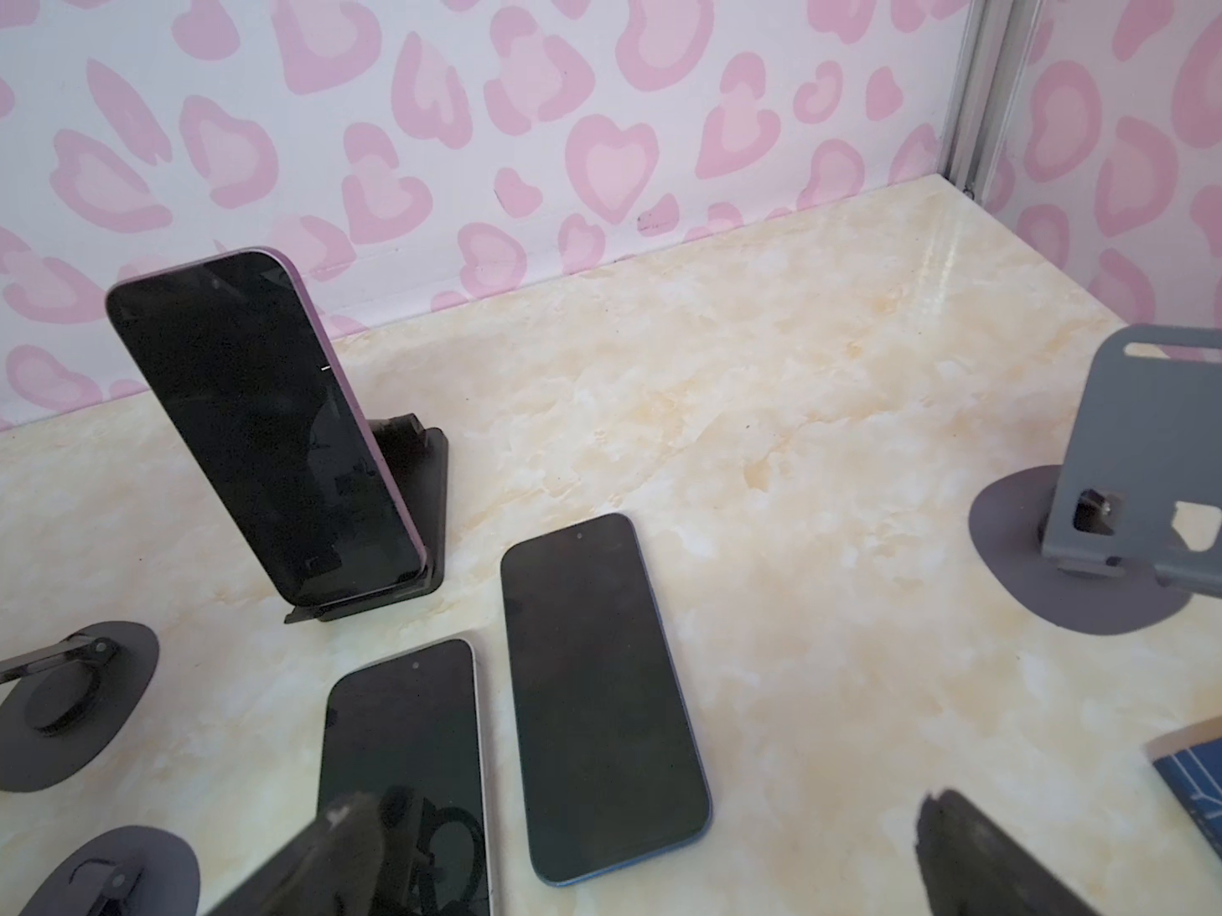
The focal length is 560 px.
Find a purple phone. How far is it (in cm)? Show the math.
Position in the image: (225, 340)
Opposite edges: (198, 462), (350, 391)
Size in pixels = √((350 - 198)² + (462 - 391)²) = 168 px
Real size ≈ 7.3 cm
Depth = focal length × real size / size in pixels = 560 × 7.3 / 168 = 24.3 cm
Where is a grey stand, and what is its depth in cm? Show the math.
Position in the image: (1181, 424)
Opposite edges: (1087, 633), (1173, 327)
Size in pixels = √((1173 - 1087)² + (633 - 327)²) = 318 px
Real size ≈ 11.7 cm
Depth = focal length × real size / size in pixels = 560 × 11.7 / 318 = 20.6 cm
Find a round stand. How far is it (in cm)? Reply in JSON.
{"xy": [64, 710], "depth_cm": 28.0}
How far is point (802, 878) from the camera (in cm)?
20.0
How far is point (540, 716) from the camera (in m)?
0.240
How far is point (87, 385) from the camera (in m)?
0.482
